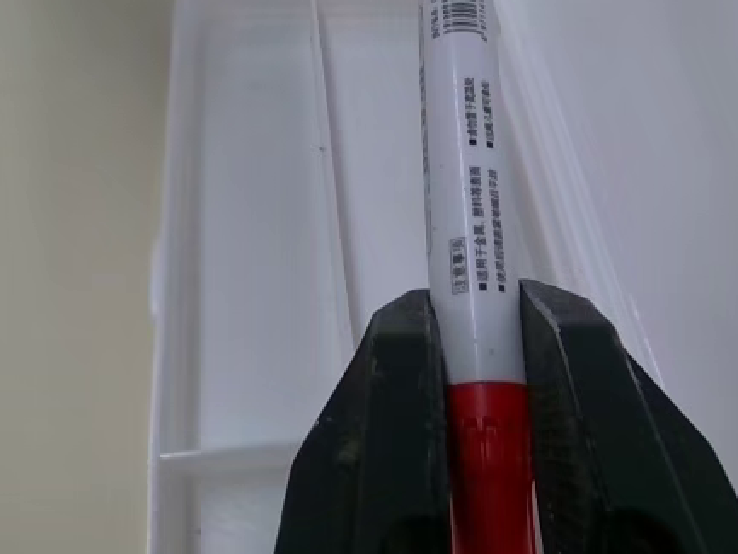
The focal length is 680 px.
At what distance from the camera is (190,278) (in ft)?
0.52

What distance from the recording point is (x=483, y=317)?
0.09 m

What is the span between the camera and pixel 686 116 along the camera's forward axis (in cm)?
12.8

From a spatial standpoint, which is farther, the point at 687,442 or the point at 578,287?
the point at 578,287

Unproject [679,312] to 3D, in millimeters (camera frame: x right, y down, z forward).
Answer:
(62, 7, 131)

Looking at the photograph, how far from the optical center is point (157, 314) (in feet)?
0.51

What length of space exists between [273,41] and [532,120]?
78mm

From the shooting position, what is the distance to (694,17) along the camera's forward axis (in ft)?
0.41

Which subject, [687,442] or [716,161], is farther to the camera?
[716,161]

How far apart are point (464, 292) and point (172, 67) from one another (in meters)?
0.13

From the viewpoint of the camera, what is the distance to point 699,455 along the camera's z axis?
2.51 inches

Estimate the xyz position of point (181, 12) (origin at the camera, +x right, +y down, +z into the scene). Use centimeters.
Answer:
(-5.6, -7.9, 20.0)

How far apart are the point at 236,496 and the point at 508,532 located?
0.07 m

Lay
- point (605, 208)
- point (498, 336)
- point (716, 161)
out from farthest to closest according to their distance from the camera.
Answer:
point (605, 208), point (716, 161), point (498, 336)

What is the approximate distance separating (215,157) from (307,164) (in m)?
0.02

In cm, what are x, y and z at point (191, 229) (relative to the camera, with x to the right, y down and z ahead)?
(-4.3, -1.2, 16.4)

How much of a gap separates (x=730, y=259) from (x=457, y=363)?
0.06m

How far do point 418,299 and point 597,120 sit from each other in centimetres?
8.9

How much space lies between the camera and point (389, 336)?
0.259ft

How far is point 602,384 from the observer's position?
0.225 ft

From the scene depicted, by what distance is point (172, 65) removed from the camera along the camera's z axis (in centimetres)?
18.9

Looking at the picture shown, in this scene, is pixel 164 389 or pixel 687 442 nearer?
pixel 687 442

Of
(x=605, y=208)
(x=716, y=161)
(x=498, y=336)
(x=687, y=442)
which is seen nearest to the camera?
(x=687, y=442)
